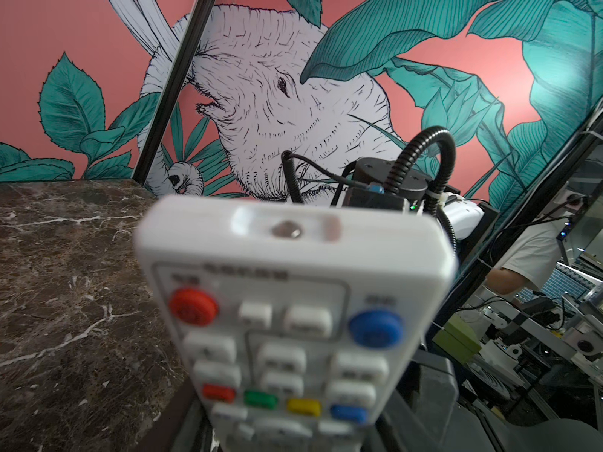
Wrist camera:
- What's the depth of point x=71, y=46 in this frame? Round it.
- 49 cm from the camera.
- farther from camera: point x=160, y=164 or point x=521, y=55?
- It's point x=160, y=164.
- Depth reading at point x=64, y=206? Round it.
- That's 52 cm.
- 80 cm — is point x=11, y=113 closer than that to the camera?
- Yes
